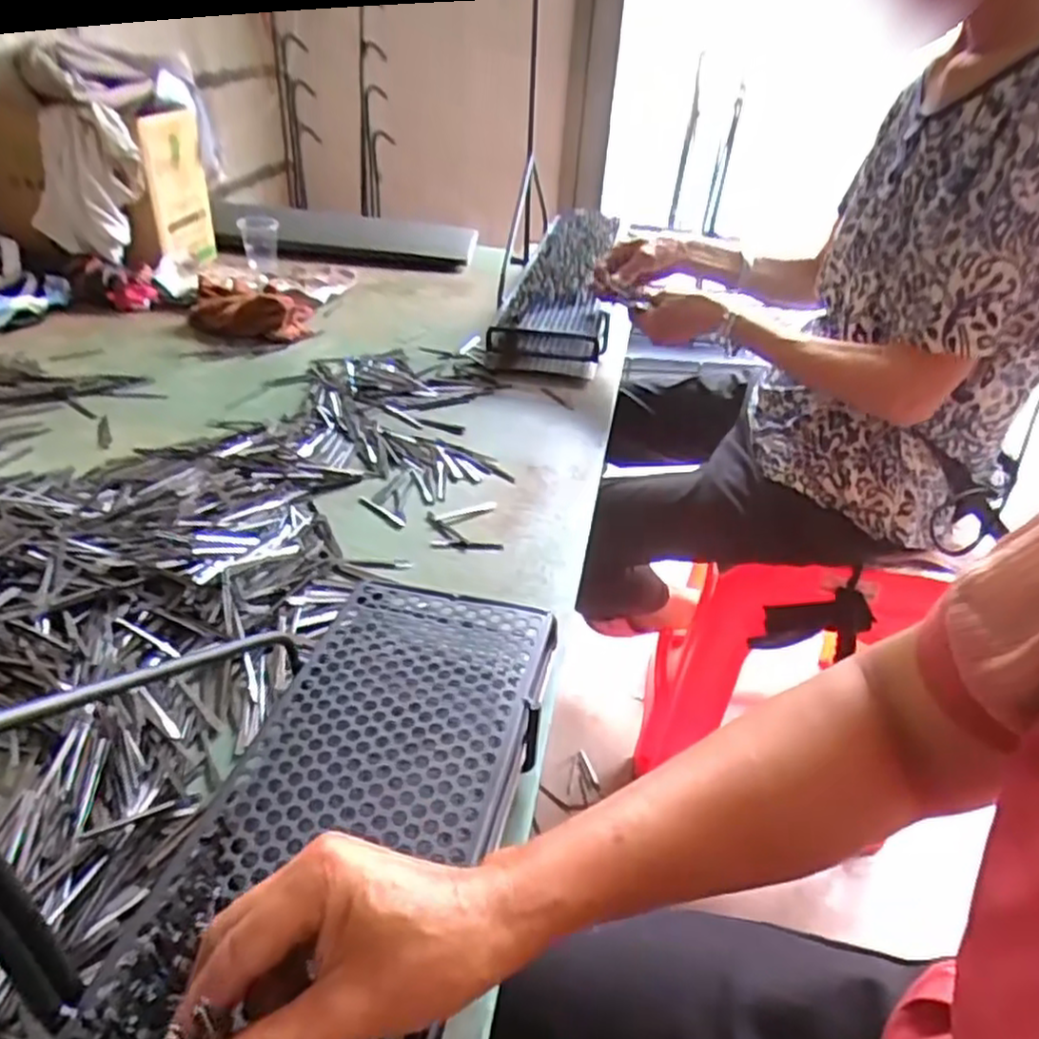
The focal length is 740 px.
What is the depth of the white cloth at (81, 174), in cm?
112.9
